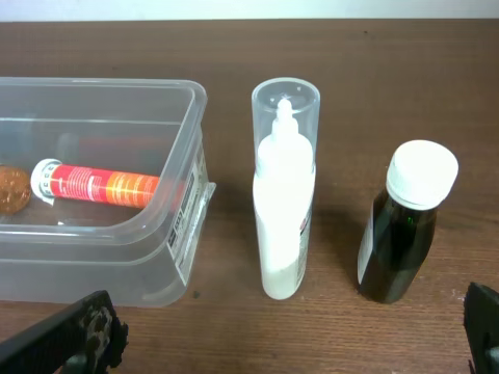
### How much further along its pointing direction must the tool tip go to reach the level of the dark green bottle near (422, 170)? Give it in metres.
I'd say 0.072 metres.

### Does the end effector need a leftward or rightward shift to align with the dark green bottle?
I'm going with right.

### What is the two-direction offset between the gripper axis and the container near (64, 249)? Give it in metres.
It's 0.104 metres to the left and 0.026 metres down in the gripper's frame.

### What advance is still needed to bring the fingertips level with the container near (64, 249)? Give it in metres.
0.065 metres.

